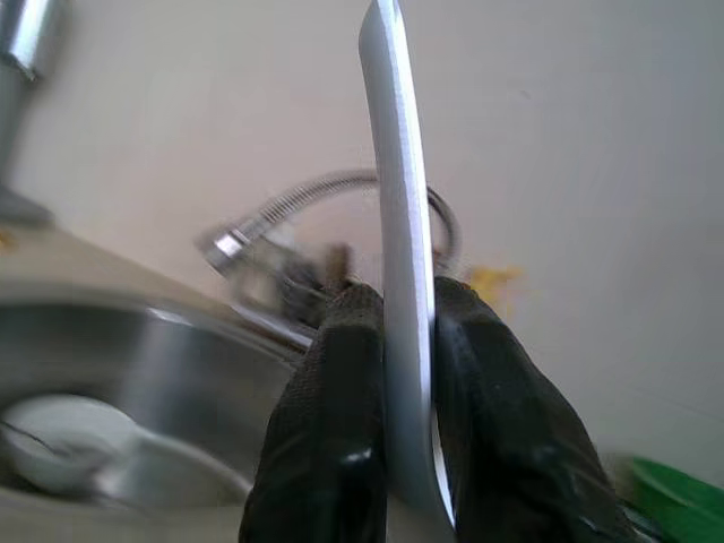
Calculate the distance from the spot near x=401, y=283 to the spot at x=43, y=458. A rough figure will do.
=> In the real scene, the spot near x=401, y=283 and the spot at x=43, y=458 are separated by 514 millimeters, point to point.
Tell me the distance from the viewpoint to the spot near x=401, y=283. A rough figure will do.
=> The camera sees the spot near x=401, y=283 at a depth of 76 millimeters.
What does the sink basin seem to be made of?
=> Shiny metal, likely stainless steel
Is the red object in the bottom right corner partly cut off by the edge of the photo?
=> The object in the bottom right corner is green, not red, and it is partly cut off by the edge.
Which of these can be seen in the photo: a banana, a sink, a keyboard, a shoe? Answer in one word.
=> Sink
